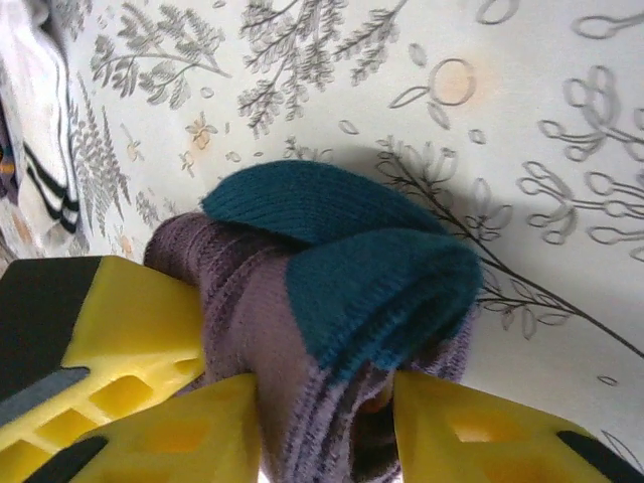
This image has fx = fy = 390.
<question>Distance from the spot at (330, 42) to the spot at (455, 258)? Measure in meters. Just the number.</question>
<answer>0.059</answer>
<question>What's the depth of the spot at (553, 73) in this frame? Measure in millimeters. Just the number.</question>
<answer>65</answer>
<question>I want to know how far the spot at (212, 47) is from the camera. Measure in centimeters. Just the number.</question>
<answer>12.3</answer>
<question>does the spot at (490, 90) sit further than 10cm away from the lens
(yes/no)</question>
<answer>No</answer>
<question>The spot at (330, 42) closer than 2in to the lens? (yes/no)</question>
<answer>No</answer>
